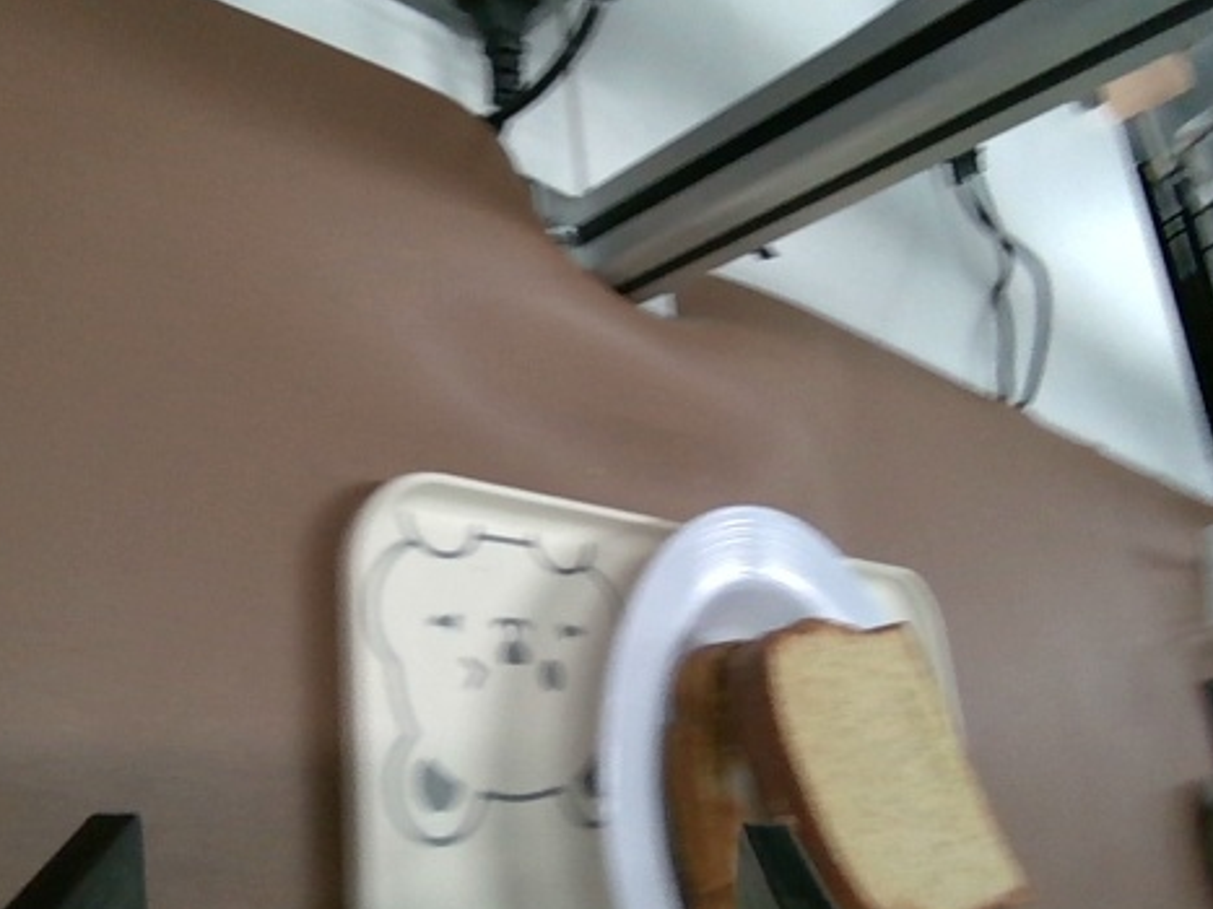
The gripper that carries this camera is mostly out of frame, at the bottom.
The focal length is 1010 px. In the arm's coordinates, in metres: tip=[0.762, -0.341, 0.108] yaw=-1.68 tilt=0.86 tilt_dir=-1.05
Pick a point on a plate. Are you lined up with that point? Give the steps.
Plate: pixel (738, 575)
Where the gripper would land if lowered vertically: (151, 886)
Error right in the image ≈ 0.210 m
Error up in the image ≈ 0.111 m
Image right, in the arm's axes = (cos(yaw), sin(yaw)) = (cos(-1.68), sin(-1.68)) = (-0.109, -0.994)
Image up, in the arm's axes = (-sin(yaw), cos(yaw)) = (0.994, -0.109)
Move = error right * image right + error up * image up = 0.210 * (-0.109, -0.994) + 0.111 * (0.994, -0.109) = (0.087, -0.221) m
Goal = tip + move = (0.762, -0.341) + (0.087, -0.221) = (0.849, -0.562) m
Length of the move = sqrt(0.087^2 + (-0.221)^2) = 0.238 m
Lined up (within 0.02 m)? 0.238 >= 0.02, so no
